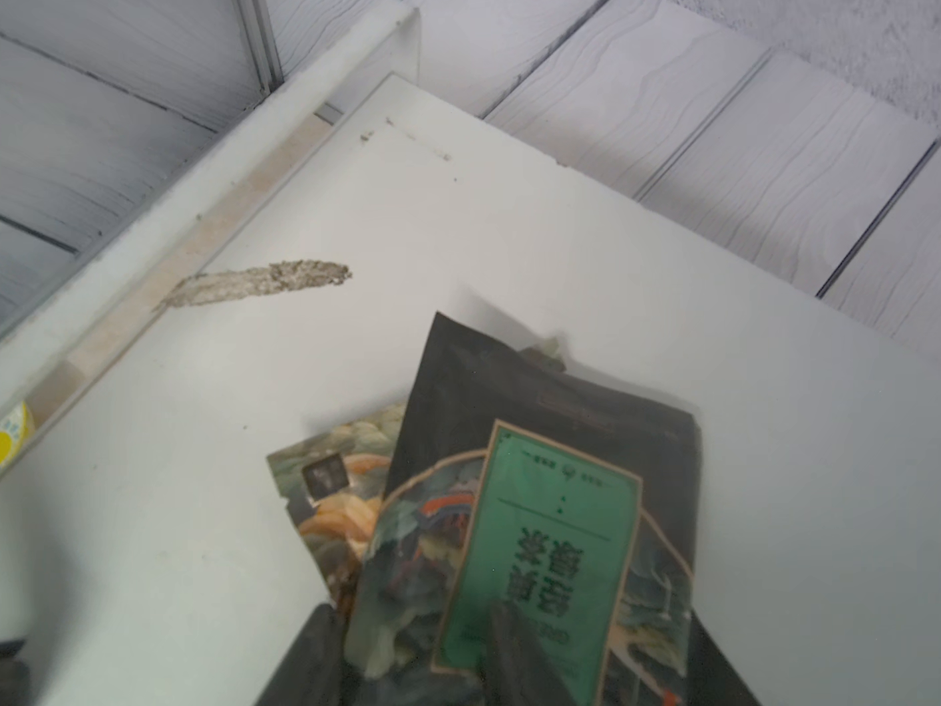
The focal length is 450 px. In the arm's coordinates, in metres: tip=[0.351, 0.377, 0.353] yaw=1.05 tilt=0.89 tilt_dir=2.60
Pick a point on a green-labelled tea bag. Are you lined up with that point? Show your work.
Green-labelled tea bag: at (542, 540)
Going straight down, the gripper lands at: (421, 613)
Gap right in the picture: about 0.025 m
Gap up in the picture: about 0.013 m
Picture right, in the arm's axes = (cos(yaw), sin(yaw)) = (cos(1.05), sin(1.05)) = (0.498, 0.867)
Picture up, in the arm's axes = (-sin(yaw), cos(yaw)) = (-0.867, 0.498)
Move = gap right * picture right + gap up * picture up = 0.025 * (0.498, 0.867) + 0.013 * (-0.867, 0.498) = (0.001, 0.028) m
New position = tip + move = (0.351, 0.377) + (0.001, 0.028) = (0.352, 0.405) m
Distance to move = sqrt(0.001^2 + 0.028^2) = 0.028 m
Lined up (within 0.02 m)? 0.028 >= 0.02, so no
